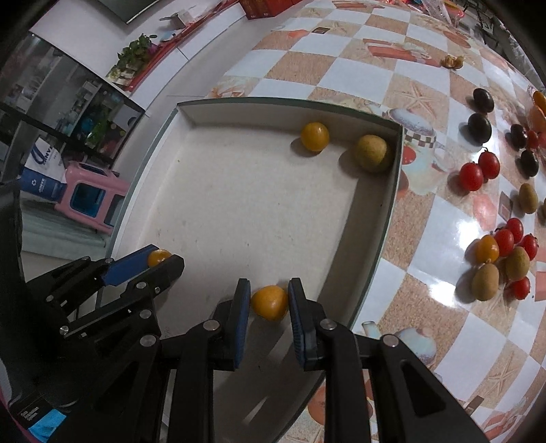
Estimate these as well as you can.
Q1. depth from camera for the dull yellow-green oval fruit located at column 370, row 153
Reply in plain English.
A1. Along the camera's viewing axis, the dull yellow-green oval fruit located at column 370, row 153 is 11.7 cm out.

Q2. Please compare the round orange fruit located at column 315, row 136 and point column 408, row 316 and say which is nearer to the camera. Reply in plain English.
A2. The round orange fruit located at column 315, row 136 and point column 408, row 316 differ in depth, and the closer of them is point column 408, row 316.

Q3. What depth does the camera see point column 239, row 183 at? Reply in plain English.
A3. From where the picture was taken, point column 239, row 183 is about 16.6 cm away.

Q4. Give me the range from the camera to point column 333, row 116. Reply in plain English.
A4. Point column 333, row 116 appears at a camera distance of 12.7 cm.

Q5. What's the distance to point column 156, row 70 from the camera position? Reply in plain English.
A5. Point column 156, row 70 lies at roughly 104.6 cm from the camera.

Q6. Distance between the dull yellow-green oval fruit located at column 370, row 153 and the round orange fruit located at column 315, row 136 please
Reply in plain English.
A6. From the dull yellow-green oval fruit located at column 370, row 153 to the round orange fruit located at column 315, row 136 it is 4.1 cm.

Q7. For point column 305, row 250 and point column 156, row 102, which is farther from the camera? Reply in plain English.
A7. Depth comparison of point column 305, row 250 and point column 156, row 102: the farther is point column 156, row 102.

